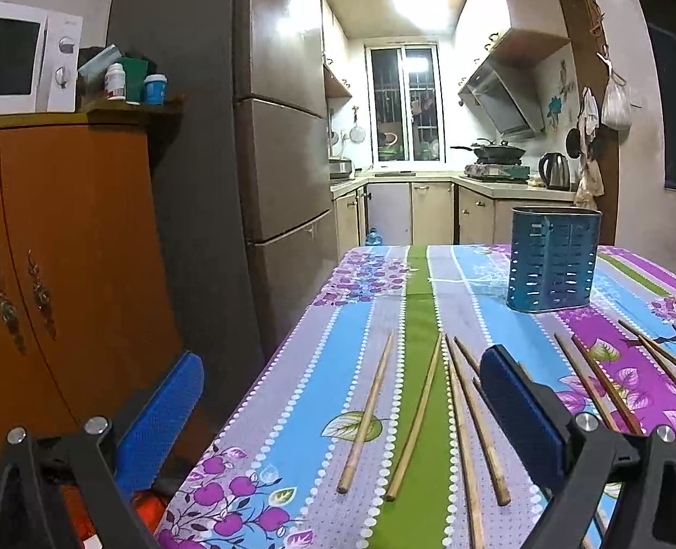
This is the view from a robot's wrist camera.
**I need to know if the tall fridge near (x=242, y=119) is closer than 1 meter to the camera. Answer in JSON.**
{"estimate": true}

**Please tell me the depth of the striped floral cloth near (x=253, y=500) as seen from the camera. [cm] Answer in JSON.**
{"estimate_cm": 18.6}

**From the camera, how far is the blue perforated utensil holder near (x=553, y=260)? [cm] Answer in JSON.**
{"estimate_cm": 38.7}

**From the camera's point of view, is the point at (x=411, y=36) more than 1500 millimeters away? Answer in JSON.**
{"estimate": true}

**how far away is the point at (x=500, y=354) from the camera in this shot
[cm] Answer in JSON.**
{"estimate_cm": 9.8}

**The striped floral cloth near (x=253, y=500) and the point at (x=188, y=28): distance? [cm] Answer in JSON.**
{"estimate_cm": 99.1}

